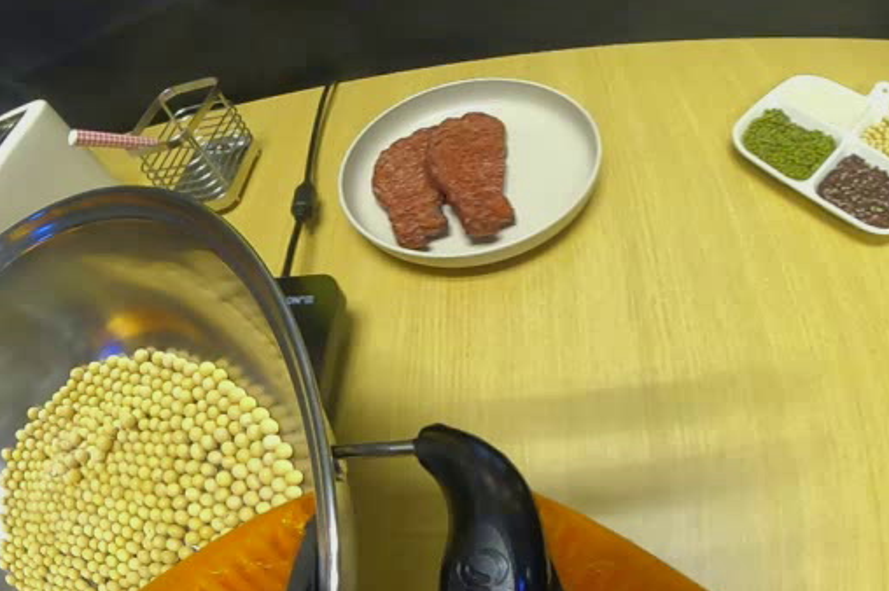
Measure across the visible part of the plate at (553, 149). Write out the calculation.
Actual size ≈ 20.8 cm
Edge pixels: (340, 173), (597, 173)
Size in the image = 597 - 340 = 257 px
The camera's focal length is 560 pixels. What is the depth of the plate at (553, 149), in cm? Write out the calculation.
Distance = focal length * actual size / size in the image = 560 * 20.8 / 257 = 45.3 cm
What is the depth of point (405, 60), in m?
0.58
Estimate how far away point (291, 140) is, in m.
0.55
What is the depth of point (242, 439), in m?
0.19
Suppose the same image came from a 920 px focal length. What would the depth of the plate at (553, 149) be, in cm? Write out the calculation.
Distance = focal length * actual size / size in the image = 920 * 20.8 / 257 = 74.5 cm
